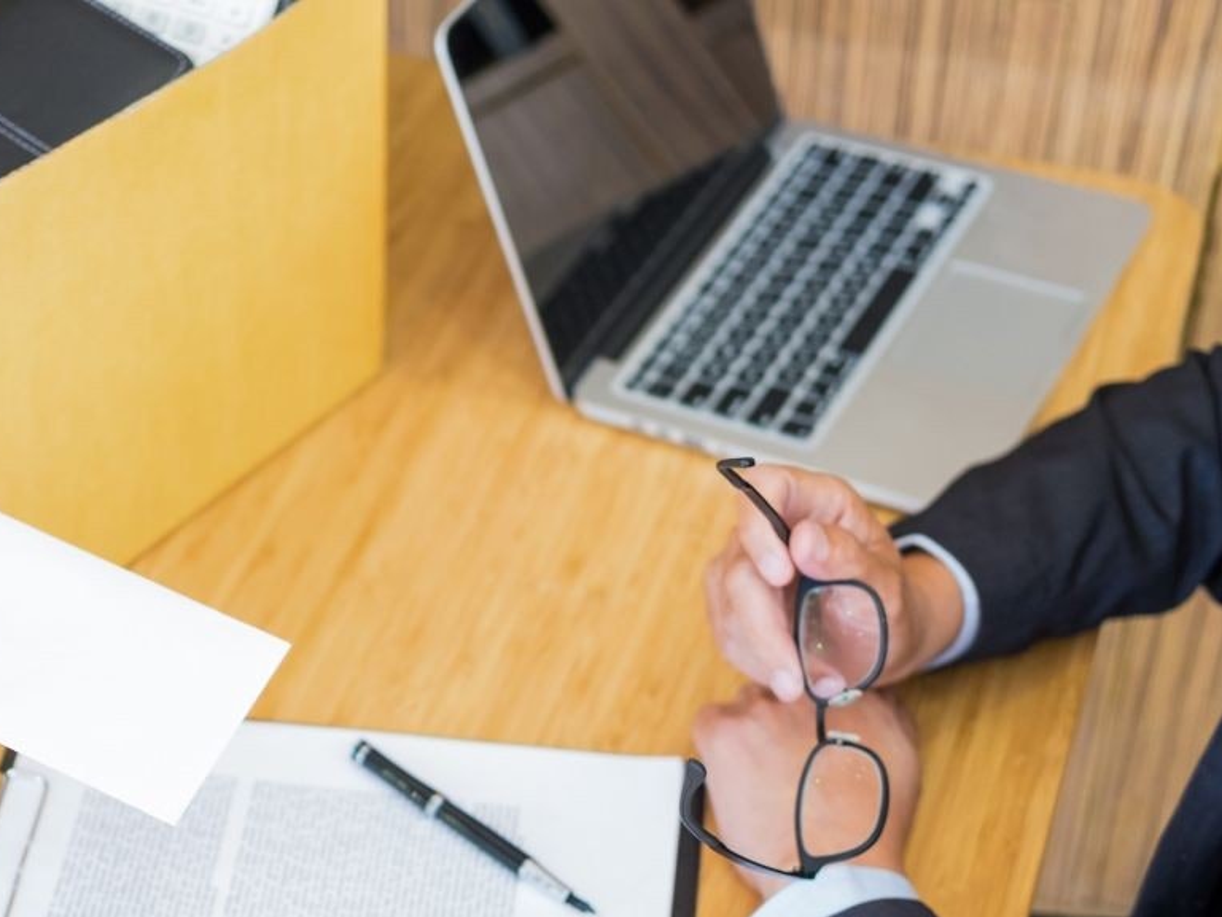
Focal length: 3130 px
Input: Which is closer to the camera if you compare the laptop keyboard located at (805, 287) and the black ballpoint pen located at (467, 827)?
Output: The black ballpoint pen.
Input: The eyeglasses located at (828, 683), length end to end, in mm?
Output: 172 mm.
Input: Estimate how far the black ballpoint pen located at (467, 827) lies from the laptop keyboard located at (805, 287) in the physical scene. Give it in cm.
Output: 41.4 cm.
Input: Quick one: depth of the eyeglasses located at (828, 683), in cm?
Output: 127.7 cm.
